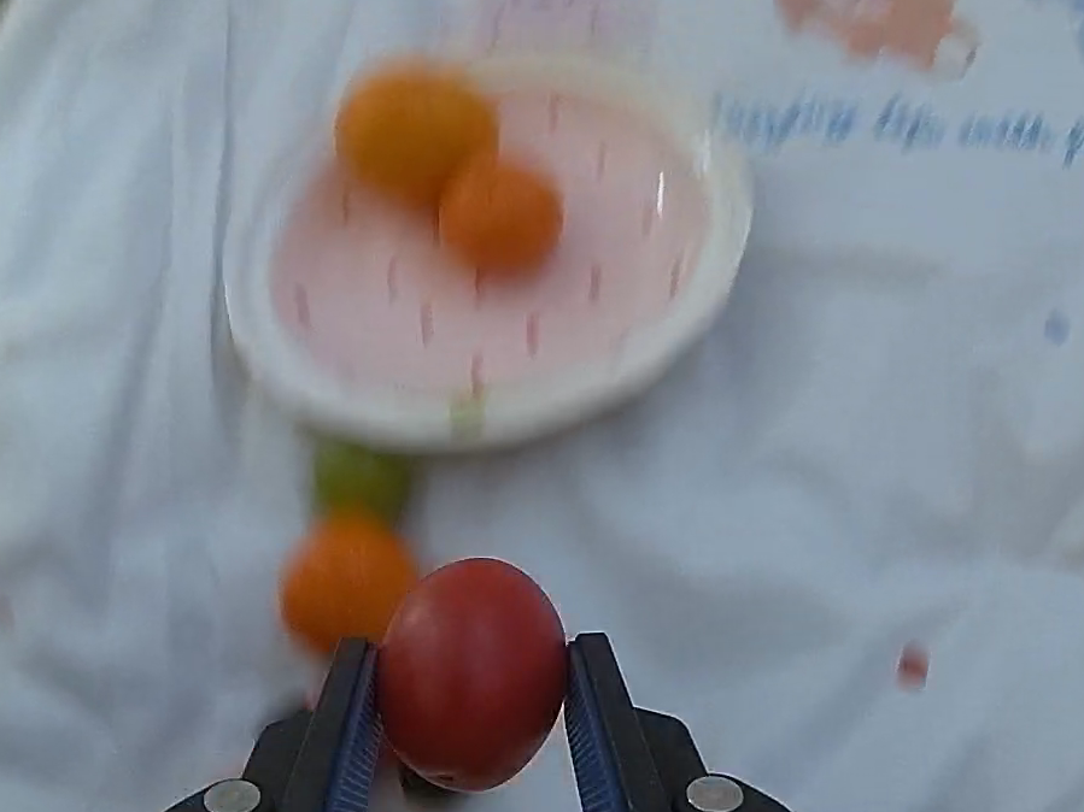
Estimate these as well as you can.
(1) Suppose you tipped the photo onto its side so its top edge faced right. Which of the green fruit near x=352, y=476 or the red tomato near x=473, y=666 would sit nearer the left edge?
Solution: The red tomato.
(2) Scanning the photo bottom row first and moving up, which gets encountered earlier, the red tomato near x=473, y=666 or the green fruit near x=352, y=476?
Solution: The red tomato.
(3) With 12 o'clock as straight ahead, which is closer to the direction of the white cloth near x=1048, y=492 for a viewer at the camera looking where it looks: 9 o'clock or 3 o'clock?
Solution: 3 o'clock.
